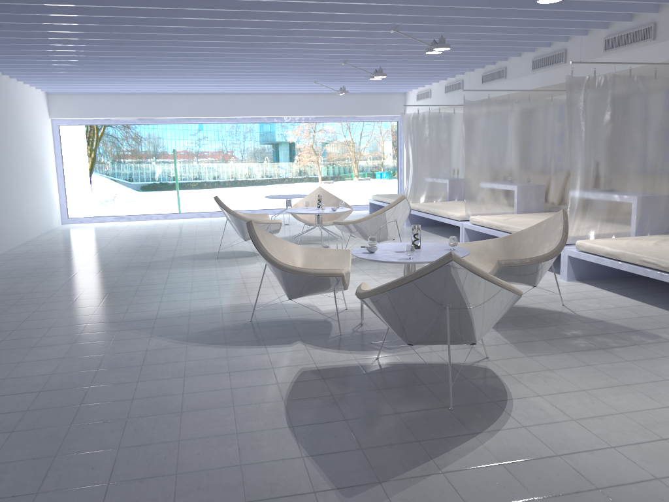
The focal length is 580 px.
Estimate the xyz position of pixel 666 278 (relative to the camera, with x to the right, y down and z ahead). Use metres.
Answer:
(2.41, 0.20, 4.21)

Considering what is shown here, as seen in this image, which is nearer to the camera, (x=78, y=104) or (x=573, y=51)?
(x=573, y=51)

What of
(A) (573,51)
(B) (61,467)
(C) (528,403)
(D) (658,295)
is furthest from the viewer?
(A) (573,51)

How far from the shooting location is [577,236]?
537 cm

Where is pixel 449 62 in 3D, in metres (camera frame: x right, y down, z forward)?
(1.66, -2.71, 8.33)

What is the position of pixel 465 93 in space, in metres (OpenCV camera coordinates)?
(2.15, -2.57, 9.49)

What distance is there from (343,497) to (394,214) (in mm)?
4614

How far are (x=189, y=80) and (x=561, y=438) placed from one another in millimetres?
8640

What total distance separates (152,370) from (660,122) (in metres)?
5.02

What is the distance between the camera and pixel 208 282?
5741 millimetres

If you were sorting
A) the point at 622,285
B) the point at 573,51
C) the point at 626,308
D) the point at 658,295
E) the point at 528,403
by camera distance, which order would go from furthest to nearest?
the point at 573,51
the point at 622,285
the point at 658,295
the point at 626,308
the point at 528,403

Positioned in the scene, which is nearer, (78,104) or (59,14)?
(59,14)

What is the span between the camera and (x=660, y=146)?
550 cm

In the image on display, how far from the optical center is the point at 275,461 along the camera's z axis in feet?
7.68

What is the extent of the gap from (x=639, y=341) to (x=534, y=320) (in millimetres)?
710

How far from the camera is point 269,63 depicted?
8116 millimetres

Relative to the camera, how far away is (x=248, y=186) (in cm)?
1356

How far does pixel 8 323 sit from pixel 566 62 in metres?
6.40

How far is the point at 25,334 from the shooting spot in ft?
13.6

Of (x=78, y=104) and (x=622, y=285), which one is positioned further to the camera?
(x=78, y=104)

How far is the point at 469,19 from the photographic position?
5.78 meters

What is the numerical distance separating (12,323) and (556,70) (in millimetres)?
6407

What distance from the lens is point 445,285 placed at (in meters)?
2.76
